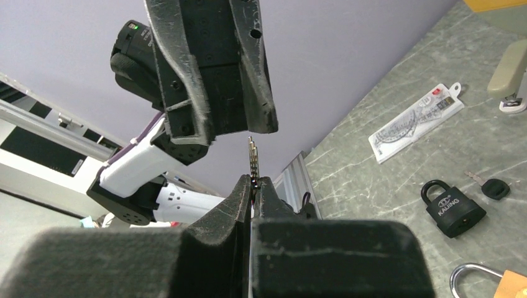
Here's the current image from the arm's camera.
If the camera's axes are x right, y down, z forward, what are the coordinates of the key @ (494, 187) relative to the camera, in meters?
0.300, 0.053, 0.352

